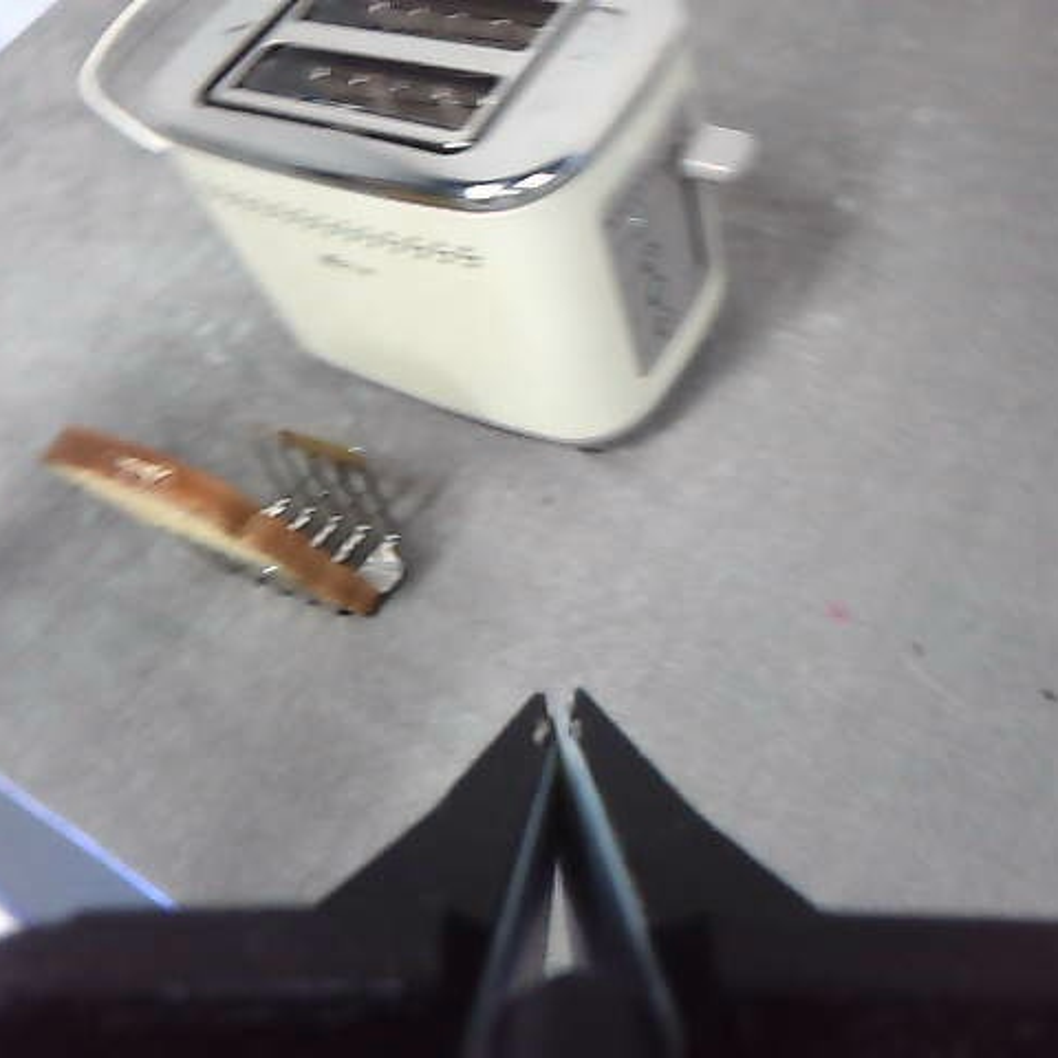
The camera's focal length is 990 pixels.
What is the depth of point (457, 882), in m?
0.083
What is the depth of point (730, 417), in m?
0.516
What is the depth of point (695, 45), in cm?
68.8
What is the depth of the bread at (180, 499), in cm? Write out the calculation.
Physical size ≈ 15.1 cm
Edges: (52, 443), (367, 582)
Size in pixels = √((367 − 52)² + (582 − 443)²) = 344 px
Distance = focal length × physical size / size in pixels = 990 × 15.1 / 344 = 43.5 cm
